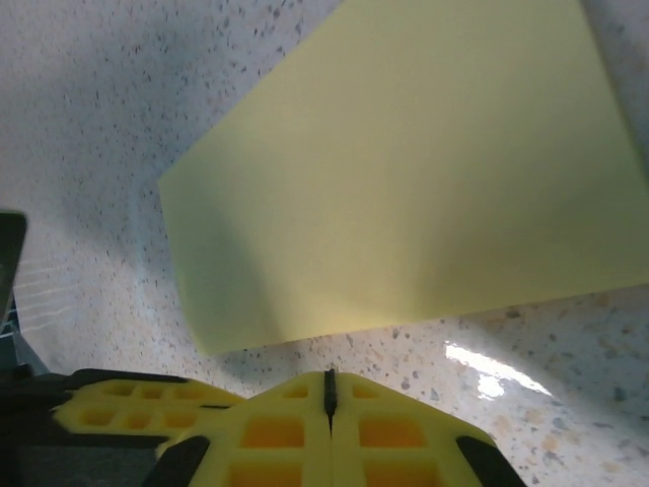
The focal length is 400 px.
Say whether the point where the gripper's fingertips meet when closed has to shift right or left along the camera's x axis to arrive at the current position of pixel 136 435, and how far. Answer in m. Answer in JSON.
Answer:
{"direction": "left", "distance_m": 0.054}

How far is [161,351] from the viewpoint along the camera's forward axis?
0.244 meters

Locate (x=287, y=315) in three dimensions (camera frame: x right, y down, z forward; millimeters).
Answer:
(-15, 26, 156)

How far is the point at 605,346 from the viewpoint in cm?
8.6

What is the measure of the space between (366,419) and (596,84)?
0.080 metres

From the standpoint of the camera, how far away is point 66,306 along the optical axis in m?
0.377

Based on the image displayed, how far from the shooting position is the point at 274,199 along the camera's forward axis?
0.150 metres

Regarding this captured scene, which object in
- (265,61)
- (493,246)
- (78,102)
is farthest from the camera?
(78,102)

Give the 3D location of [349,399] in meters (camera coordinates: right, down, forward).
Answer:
(0.004, 0.029, 0.076)

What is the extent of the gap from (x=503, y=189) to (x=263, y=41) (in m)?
0.099

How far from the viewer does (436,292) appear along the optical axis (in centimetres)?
11.1

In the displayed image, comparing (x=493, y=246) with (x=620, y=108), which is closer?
(x=620, y=108)

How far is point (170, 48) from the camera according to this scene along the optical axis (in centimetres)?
18.1

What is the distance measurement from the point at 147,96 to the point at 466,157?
17.3cm

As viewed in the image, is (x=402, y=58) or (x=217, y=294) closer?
(x=402, y=58)

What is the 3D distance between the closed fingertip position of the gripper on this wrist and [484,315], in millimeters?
44

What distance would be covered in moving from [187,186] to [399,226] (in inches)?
4.67

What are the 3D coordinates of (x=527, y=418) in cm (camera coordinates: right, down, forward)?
(5.1, 4.3, 10.0)

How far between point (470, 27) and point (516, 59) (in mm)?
14

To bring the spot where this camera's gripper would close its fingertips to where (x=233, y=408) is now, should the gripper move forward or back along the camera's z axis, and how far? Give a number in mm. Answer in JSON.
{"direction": "back", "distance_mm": 20}

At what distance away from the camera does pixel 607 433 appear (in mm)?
88

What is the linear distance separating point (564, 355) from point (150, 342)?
23.7 cm

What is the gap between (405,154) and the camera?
0.110 m

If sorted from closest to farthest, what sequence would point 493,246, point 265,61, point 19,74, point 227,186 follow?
point 493,246 → point 265,61 → point 227,186 → point 19,74

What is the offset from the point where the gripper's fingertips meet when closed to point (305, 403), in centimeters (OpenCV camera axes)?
(-0.5, -0.5, -1.8)

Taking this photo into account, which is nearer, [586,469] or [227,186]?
[586,469]

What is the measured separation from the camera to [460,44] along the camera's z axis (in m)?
0.095
